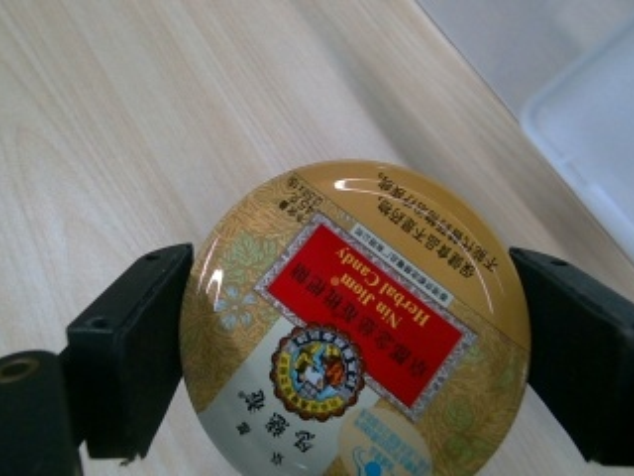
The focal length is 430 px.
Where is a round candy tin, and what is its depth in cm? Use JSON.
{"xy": [355, 326], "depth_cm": 7.9}
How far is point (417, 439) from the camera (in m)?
0.076
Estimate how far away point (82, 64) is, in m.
0.170
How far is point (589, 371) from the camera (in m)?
0.070
